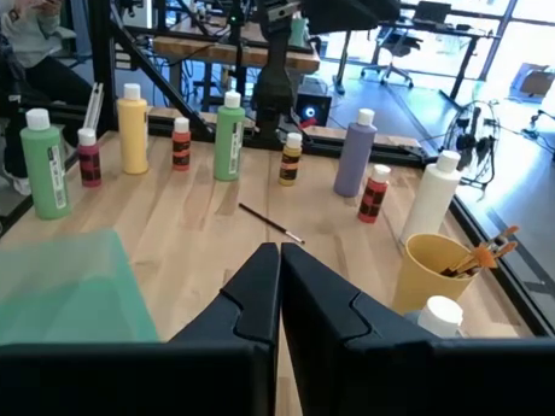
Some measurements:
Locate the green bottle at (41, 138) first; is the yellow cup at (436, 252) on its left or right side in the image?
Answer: Right.
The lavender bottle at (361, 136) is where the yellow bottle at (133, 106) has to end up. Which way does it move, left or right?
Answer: Right.
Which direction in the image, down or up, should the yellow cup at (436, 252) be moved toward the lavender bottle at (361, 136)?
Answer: Up.
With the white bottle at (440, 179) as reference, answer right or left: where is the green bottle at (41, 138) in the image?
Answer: Left.
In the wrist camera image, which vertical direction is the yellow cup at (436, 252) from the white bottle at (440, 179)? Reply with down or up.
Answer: Down.
